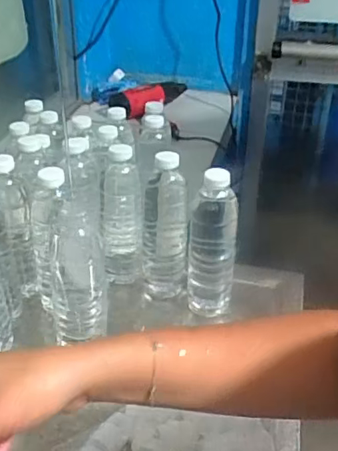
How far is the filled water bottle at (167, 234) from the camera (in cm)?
72.1
